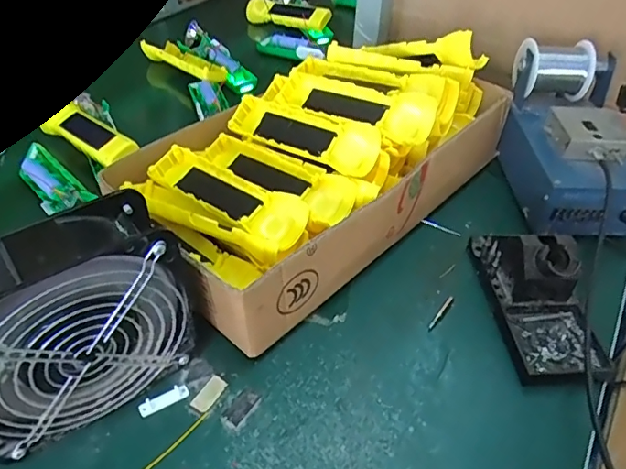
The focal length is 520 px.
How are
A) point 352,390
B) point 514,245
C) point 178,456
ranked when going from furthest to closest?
1. point 514,245
2. point 352,390
3. point 178,456

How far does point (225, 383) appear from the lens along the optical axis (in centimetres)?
41.1

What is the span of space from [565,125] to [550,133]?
20 millimetres

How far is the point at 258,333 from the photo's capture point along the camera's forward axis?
1.315 feet

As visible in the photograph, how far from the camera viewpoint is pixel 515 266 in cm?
46.1

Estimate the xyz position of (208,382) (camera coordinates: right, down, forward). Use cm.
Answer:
(-8.3, 11.6, 40.9)

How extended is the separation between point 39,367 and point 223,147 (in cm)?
29.4

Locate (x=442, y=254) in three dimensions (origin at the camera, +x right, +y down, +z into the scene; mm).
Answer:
(134, 20, 536)

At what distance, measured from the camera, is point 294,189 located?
520mm

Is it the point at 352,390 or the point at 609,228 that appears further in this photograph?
the point at 609,228

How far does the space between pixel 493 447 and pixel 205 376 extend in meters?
0.225

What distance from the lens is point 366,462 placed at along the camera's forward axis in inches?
14.58

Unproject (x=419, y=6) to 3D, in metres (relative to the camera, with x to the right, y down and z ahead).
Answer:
(0.158, -0.337, 0.768)

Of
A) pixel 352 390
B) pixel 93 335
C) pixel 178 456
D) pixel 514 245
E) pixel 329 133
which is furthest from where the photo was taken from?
pixel 329 133

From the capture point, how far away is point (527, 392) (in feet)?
1.351

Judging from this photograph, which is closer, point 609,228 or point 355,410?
point 355,410

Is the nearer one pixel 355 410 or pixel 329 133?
pixel 355 410

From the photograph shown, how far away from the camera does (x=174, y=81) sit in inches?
32.37

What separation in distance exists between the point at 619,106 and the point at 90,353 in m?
0.568

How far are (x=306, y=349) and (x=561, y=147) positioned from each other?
34.5cm

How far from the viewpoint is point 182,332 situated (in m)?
0.388

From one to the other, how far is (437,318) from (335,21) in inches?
31.00

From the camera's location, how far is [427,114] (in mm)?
489
